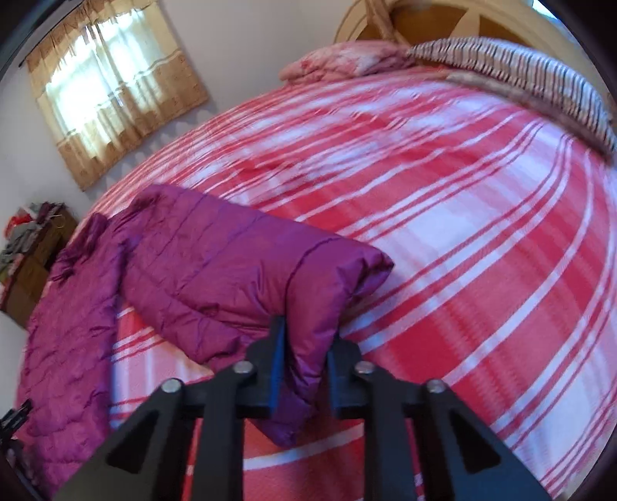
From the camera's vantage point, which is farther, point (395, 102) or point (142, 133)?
point (142, 133)

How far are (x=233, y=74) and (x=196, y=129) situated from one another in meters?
0.934

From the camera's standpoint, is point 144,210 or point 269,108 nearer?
point 144,210

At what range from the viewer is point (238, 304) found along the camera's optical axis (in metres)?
0.132

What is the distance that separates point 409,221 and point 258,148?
295mm

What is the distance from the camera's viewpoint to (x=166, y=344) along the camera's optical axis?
0.154 m

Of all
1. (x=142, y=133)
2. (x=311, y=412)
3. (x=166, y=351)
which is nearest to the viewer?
(x=311, y=412)

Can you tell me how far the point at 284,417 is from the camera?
0.084 m

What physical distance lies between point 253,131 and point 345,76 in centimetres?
46.6

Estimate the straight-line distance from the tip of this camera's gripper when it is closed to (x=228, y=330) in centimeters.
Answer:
4.3

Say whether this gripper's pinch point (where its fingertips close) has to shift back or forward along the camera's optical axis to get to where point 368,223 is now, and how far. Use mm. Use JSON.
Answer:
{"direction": "forward", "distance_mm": 33}

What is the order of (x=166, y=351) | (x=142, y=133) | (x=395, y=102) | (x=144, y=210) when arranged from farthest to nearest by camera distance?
(x=142, y=133) → (x=395, y=102) → (x=144, y=210) → (x=166, y=351)

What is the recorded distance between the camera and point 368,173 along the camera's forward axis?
202 mm

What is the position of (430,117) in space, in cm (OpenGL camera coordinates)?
(18.3, 20.4, -24.4)

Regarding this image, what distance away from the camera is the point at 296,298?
10.5cm

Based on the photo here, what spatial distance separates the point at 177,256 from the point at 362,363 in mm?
171

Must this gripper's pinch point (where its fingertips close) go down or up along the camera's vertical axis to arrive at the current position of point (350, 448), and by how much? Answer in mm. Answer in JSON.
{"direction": "down", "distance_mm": 46}

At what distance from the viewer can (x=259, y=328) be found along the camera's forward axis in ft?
0.421

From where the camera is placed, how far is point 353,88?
0.483 m

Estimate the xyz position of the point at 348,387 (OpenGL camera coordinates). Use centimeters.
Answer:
(1.6, -4.1, -6.9)

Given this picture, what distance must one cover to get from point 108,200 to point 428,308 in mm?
1086

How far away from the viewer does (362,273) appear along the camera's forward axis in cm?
10.5

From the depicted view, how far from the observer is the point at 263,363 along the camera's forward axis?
8.1 centimetres

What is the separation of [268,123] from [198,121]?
1543 mm

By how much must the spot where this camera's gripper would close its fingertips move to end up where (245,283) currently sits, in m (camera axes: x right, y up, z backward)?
(-0.033, 0.025, -0.007)

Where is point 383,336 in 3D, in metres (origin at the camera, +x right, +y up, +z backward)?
(0.041, -0.036, -0.108)

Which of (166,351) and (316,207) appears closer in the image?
(166,351)
